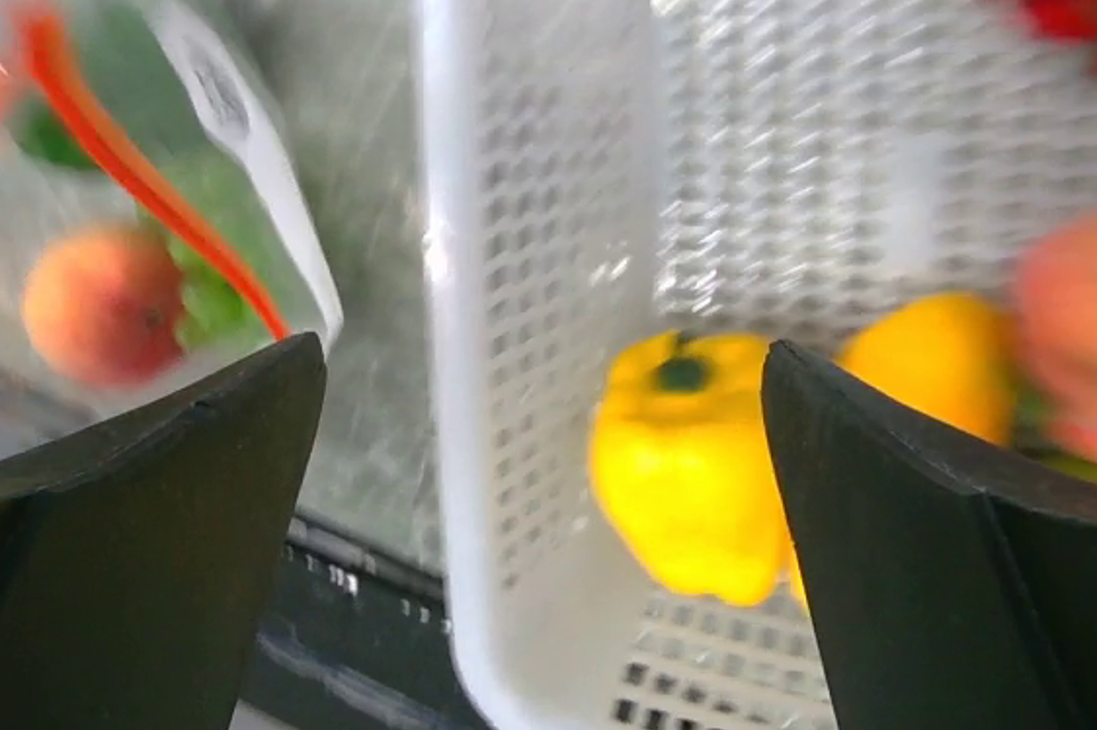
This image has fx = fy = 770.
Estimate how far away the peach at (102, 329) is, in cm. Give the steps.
Physical size ~ 7.5 cm
Edges: (102, 225), (102, 387)
Size in the image = 387 - 225 = 162 px
Distance from the camera = focal length * physical size / size in the image = 770 * 7.5 / 162 = 35.6 cm
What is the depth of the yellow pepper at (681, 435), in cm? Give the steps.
Physical size ~ 9.0 cm
Edges: (670, 334), (699, 593)
Size in the image = sqrt((699 - 670)**2 + (593 - 334)**2) = 261 px
Distance from the camera = focal length * physical size / size in the image = 770 * 9.0 / 261 = 26.6 cm
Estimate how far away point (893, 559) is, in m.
0.089
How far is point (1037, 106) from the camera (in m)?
0.245
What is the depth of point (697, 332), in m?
0.302
